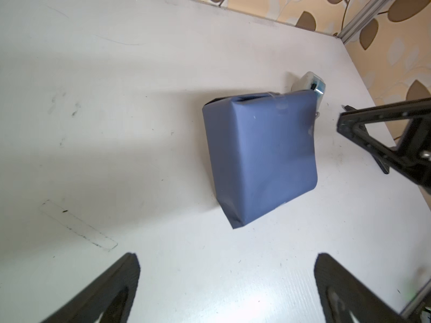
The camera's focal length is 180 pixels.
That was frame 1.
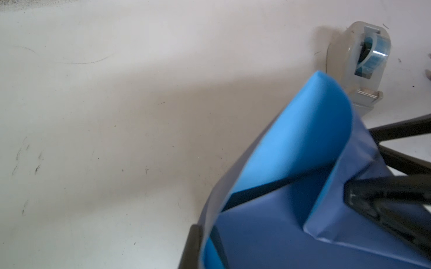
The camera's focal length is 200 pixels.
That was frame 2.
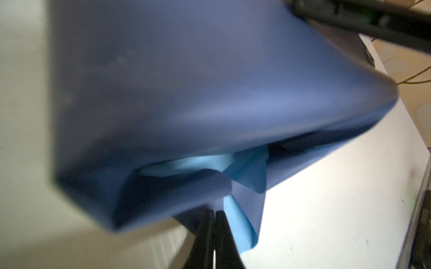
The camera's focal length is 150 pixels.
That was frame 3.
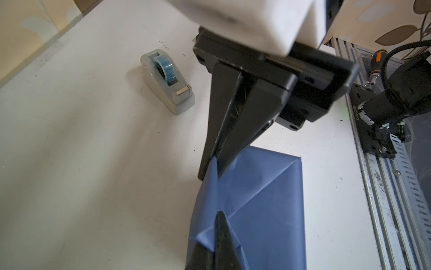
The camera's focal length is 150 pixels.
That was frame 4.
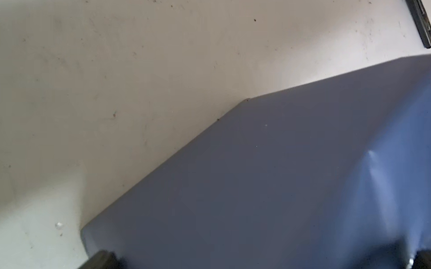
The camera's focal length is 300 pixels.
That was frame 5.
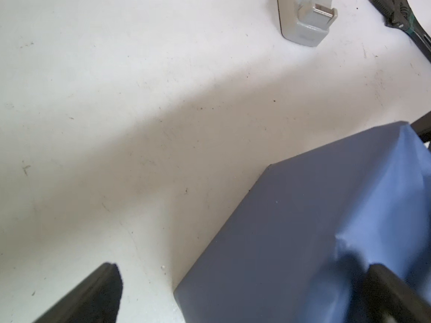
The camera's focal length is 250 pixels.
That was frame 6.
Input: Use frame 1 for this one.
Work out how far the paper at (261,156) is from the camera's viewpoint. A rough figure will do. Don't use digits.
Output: Twenty centimetres
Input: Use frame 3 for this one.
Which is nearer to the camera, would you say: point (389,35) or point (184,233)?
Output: Point (389,35)
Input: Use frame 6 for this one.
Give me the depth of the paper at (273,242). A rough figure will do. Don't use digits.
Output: Thirteen centimetres
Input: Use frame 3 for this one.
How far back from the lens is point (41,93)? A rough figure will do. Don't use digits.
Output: Eight centimetres
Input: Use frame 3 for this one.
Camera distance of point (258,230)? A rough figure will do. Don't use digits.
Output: Eleven centimetres
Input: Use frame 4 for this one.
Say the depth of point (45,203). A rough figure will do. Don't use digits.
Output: Twenty-one centimetres
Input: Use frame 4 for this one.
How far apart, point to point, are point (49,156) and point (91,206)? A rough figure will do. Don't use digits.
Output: Ten centimetres
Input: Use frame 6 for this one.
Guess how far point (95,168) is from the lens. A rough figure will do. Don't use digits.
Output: Nineteen centimetres
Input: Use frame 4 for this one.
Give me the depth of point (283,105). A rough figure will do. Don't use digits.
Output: Nine centimetres
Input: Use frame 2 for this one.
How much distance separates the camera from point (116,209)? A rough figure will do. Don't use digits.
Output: Twenty-two centimetres
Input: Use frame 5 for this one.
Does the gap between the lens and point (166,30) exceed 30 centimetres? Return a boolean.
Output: False
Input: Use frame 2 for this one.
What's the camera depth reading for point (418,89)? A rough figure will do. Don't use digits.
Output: Thirty-two centimetres
